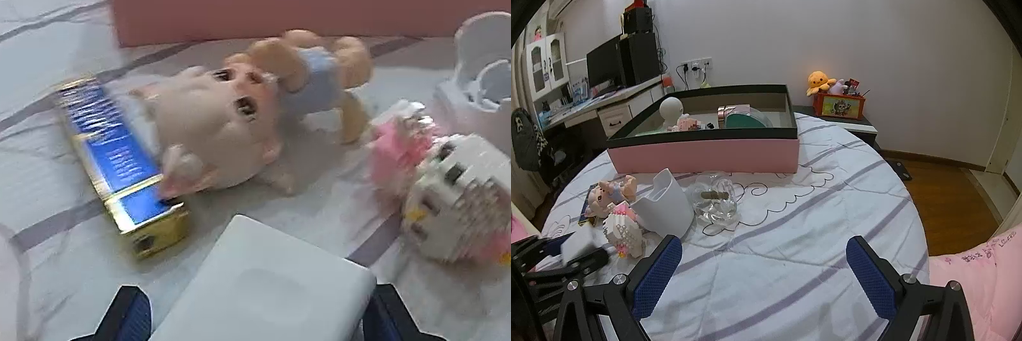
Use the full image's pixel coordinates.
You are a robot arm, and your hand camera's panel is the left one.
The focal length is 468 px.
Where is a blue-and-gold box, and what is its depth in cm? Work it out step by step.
Location: (120, 168)
Edges: (90, 181), (145, 148)
Size in pixels = √((145 − 90)² + (181 − 148)²) = 64 px
Physical size ≈ 2.0 cm
Distance = focal length × physical size ÷ size in pixels = 468 × 2.0 ÷ 64 = 14.6 cm
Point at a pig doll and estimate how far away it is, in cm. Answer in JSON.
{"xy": [240, 123], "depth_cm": 13.2}
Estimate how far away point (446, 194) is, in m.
0.106
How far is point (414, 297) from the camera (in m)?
0.123
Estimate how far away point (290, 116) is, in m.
0.147
